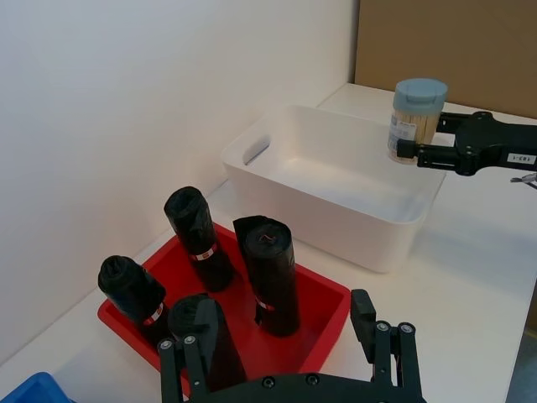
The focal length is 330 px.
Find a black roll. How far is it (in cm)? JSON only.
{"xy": [265, 241], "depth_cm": 30.6}
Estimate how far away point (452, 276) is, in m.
0.442
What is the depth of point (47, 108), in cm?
35.3
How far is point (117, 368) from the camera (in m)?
0.400
